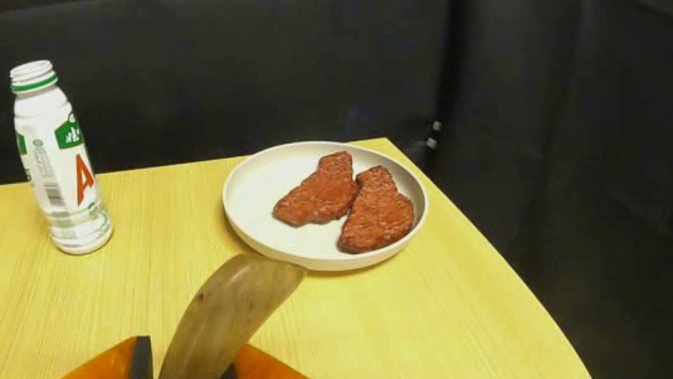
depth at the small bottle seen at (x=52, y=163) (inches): 10.8
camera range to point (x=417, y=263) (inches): 14.9
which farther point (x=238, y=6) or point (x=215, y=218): point (x=238, y=6)
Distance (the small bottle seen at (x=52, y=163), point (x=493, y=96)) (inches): 29.9
